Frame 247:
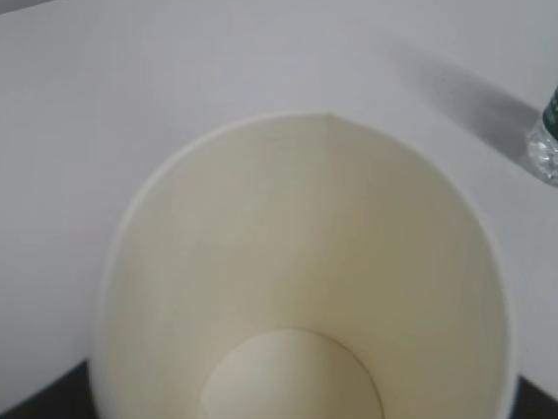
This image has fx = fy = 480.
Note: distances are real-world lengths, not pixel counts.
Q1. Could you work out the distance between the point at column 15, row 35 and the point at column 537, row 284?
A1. About 36.4 centimetres.

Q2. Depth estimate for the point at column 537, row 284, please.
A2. About 22.7 centimetres.

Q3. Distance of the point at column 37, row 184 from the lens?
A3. About 25.4 centimetres.

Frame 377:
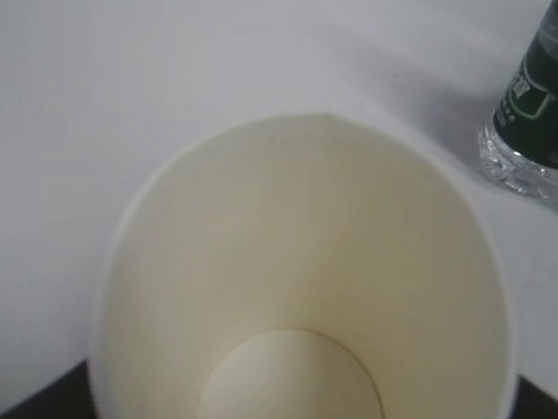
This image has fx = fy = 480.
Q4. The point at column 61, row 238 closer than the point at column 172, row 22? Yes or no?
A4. Yes.

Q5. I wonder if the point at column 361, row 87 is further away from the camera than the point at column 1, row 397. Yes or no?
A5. Yes.

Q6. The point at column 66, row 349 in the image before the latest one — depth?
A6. About 19.7 centimetres.

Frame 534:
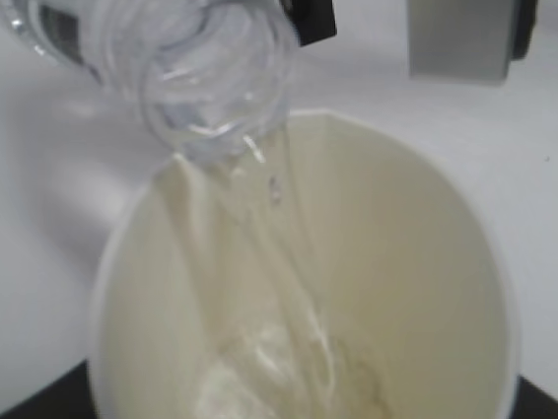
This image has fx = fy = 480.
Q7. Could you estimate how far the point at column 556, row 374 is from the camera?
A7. About 18.8 centimetres.

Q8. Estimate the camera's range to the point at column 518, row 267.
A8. About 21.6 centimetres.

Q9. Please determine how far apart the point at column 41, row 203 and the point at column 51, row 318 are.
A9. About 6.5 centimetres.

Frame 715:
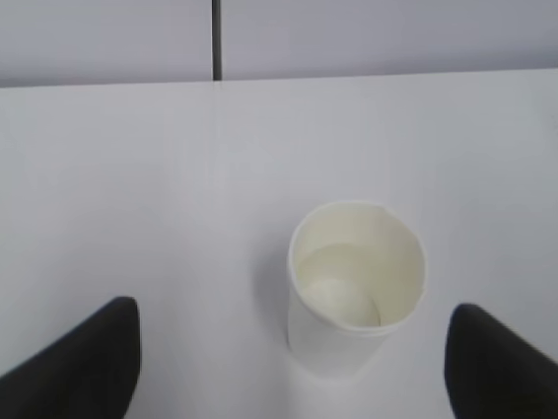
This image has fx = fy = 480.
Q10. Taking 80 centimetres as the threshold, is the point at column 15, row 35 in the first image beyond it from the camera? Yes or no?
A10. No.

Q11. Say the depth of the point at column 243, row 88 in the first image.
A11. About 31.7 centimetres.

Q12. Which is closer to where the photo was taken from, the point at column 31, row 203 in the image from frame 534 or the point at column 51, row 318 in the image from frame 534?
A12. The point at column 51, row 318 in the image from frame 534.

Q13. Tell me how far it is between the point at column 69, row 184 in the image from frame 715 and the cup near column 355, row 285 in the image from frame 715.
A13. About 22.1 centimetres.

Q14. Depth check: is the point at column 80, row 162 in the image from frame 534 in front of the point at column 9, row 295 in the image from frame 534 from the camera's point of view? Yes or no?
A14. No.

